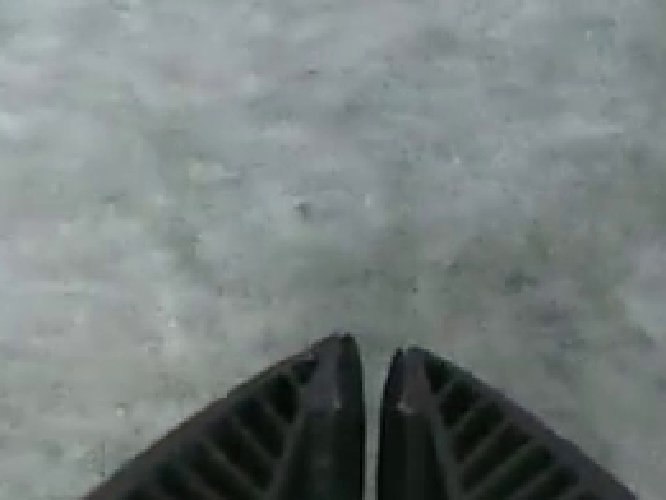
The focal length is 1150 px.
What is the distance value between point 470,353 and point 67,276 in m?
0.050

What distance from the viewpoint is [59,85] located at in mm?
145

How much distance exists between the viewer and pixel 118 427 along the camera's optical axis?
0.469ft

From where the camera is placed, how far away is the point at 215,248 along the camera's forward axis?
0.474 feet

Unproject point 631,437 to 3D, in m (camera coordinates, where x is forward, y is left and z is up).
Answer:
(0.142, -0.037, -0.024)

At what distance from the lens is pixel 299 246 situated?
0.476 feet

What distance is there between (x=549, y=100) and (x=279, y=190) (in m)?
0.037

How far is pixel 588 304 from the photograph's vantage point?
0.144 meters

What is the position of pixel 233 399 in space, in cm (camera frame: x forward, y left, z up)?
(11.9, 1.0, -1.5)

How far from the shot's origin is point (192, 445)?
0.112m

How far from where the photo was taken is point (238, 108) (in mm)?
145

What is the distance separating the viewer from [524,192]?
5.77 inches

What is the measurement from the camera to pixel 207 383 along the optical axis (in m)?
0.143

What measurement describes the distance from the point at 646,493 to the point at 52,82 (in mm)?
89

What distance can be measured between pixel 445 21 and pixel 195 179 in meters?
0.038

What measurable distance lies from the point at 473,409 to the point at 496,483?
0.011m

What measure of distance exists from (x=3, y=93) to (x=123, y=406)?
0.041 m

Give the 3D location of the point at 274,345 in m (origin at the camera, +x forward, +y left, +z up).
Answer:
(0.144, 0.007, -0.012)
